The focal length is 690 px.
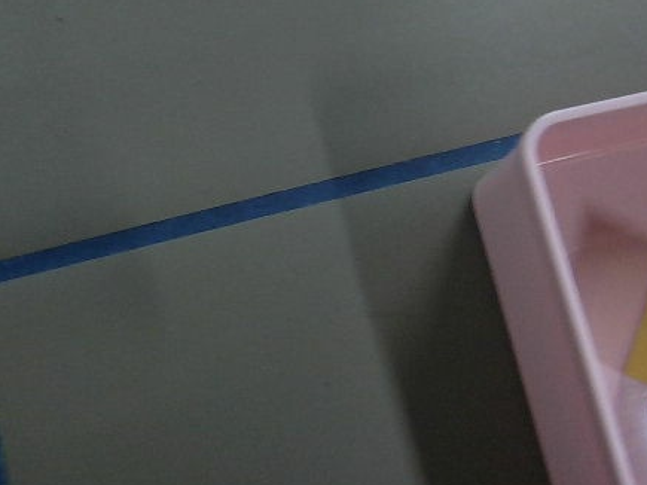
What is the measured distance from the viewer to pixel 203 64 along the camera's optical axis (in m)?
0.33

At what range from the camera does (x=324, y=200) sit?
33.4cm

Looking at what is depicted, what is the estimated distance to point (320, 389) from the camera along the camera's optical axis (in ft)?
1.08

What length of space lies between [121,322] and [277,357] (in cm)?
7.5

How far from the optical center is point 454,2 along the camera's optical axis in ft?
1.13

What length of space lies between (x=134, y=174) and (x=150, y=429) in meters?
0.12

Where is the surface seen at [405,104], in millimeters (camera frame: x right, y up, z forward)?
(40, 68, 339)

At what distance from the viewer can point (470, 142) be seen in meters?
0.34

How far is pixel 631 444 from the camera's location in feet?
1.11

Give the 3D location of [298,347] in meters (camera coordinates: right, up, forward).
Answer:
(-0.012, -0.050, 0.330)

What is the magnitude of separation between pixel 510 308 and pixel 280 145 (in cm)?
13.2

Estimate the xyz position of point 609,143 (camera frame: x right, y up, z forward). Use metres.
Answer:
(0.133, 0.046, 0.325)

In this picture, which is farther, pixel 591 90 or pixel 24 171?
pixel 591 90

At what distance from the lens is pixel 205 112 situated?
33.2 cm

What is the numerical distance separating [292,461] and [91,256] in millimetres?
135

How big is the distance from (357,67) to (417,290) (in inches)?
4.45

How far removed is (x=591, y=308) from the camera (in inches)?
13.35

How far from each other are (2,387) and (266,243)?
0.14m

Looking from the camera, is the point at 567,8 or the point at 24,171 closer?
the point at 24,171

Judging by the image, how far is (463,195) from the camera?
338 mm
